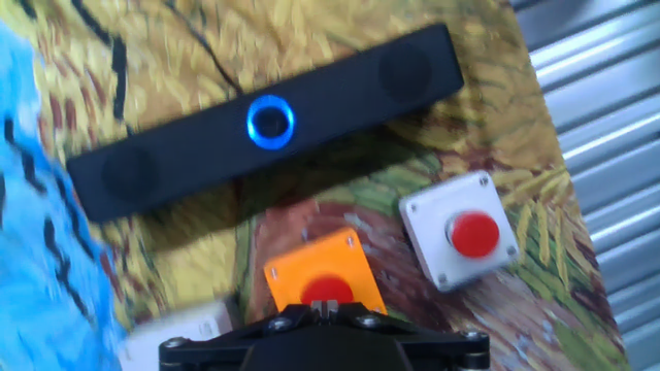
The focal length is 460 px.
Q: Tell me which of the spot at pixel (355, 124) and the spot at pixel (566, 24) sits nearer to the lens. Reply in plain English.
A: the spot at pixel (355, 124)
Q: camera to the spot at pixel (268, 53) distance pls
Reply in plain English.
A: Somewhere near 41.8 centimetres.
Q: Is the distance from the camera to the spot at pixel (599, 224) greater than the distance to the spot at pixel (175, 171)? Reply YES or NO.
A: YES.
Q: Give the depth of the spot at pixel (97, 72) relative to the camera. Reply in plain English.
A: Maybe 41.2 centimetres.
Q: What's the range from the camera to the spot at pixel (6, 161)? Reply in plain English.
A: 40.8 centimetres or so.
